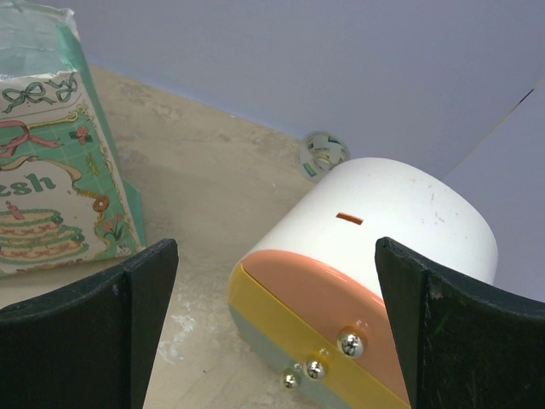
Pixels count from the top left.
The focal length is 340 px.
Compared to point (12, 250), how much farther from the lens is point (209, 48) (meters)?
~0.257 m
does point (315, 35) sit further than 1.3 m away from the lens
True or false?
false
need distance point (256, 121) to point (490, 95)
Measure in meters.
~0.426 m
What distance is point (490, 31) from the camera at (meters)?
~0.493 m
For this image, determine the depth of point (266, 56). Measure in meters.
~0.596 m
